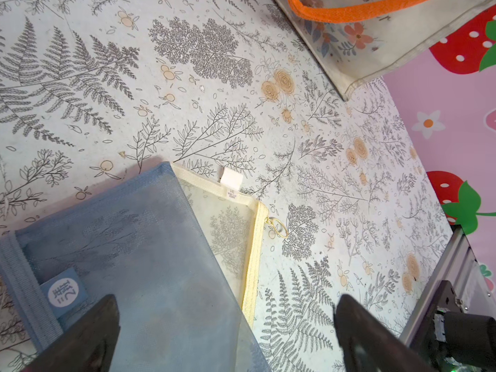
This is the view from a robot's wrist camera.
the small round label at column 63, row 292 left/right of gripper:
Left
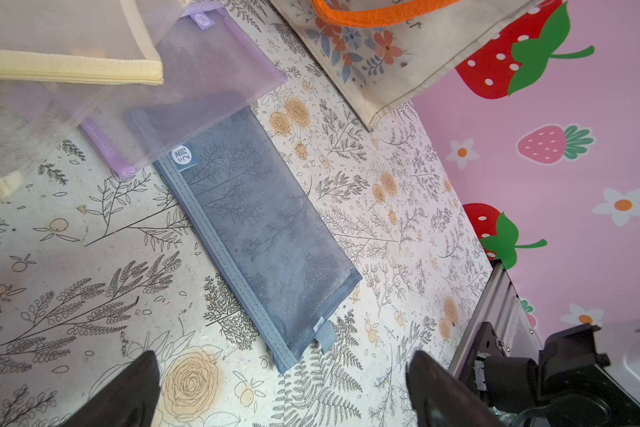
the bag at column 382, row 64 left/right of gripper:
Right
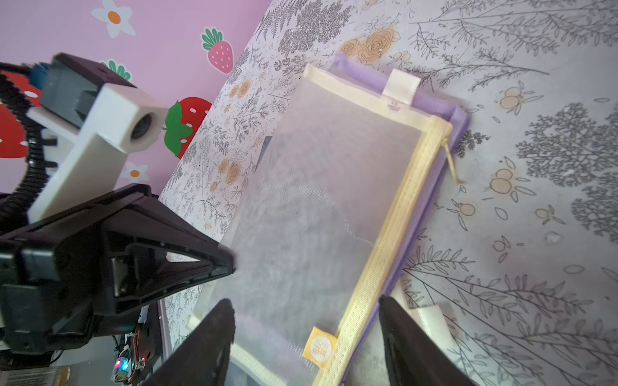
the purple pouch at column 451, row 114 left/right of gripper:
Right
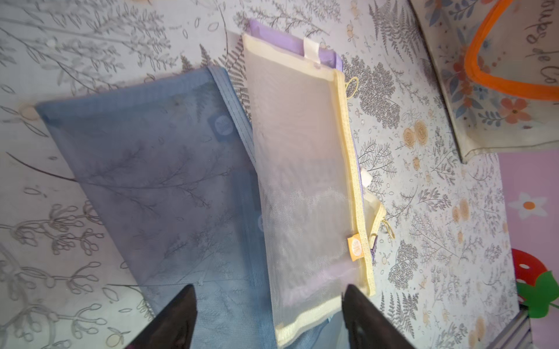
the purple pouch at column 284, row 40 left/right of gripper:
Right
